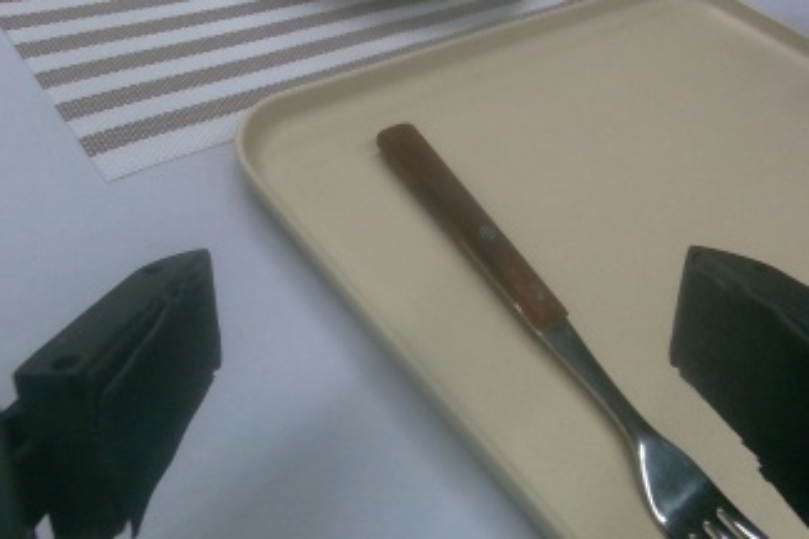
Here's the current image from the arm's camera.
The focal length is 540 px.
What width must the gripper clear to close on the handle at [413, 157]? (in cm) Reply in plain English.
The breadth of the handle at [413, 157] is about 1.4cm.
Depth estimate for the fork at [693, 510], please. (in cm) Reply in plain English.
From the lens, the fork at [693, 510] is about 14.5cm away.
